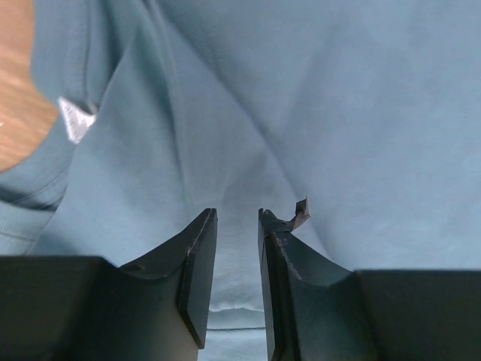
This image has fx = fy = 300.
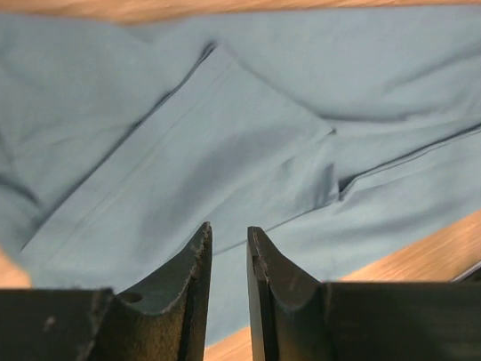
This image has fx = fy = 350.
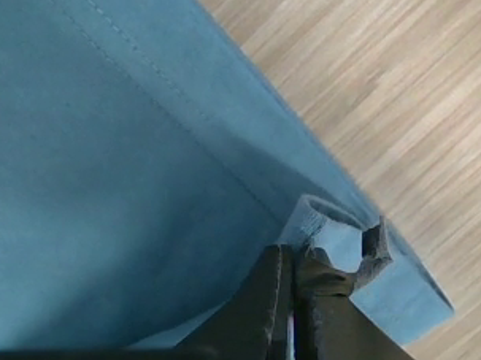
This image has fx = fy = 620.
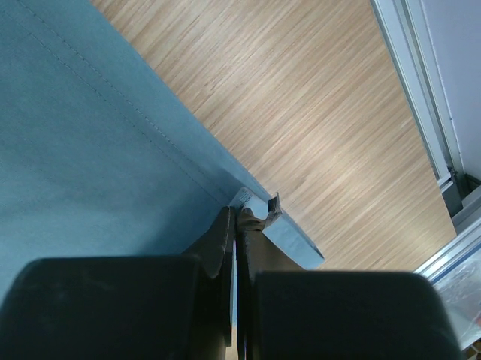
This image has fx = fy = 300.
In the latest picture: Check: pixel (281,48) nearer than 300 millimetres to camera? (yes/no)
yes
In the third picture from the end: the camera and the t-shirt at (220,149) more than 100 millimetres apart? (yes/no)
yes
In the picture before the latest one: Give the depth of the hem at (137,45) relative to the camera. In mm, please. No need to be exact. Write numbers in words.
one hundred forty-nine millimetres
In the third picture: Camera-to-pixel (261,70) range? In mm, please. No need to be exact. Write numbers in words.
one hundred sixty-five millimetres
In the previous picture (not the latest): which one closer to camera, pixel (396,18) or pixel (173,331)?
pixel (396,18)
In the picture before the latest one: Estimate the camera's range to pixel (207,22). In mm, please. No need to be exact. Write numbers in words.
one hundred fifty-one millimetres
